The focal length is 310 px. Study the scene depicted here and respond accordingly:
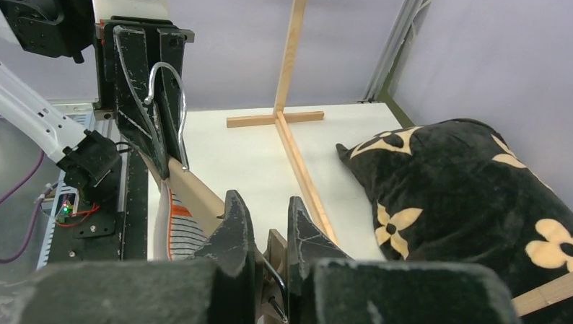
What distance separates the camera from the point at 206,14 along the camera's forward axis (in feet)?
2.351

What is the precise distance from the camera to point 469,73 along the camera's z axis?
0.754 m

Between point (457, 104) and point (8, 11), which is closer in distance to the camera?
point (8, 11)

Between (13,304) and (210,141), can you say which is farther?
(210,141)

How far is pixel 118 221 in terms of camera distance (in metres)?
0.582

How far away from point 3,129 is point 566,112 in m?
1.156

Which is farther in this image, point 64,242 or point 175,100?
point 64,242

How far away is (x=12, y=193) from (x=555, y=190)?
1.046m

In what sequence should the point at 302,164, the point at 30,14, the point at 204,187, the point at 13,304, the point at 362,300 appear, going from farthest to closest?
the point at 302,164 > the point at 13,304 > the point at 30,14 > the point at 204,187 > the point at 362,300

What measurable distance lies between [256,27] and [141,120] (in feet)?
1.930

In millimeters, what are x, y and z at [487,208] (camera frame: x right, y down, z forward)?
(318, 74, 497)

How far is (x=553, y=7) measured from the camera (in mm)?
580

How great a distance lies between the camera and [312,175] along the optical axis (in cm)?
74.3

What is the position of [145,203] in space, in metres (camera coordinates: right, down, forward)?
(-0.288, 0.085, 0.625)

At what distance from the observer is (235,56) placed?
815mm

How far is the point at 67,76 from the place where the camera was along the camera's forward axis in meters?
0.733

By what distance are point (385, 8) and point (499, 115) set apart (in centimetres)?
38.7

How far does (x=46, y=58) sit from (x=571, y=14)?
105.1cm

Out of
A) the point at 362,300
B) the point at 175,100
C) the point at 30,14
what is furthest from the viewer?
the point at 30,14

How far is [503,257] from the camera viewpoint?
0.456 metres

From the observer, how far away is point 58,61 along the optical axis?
27.64 inches

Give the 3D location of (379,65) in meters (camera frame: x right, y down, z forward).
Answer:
(0.281, -0.291, 0.949)

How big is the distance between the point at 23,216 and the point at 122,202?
16.9cm
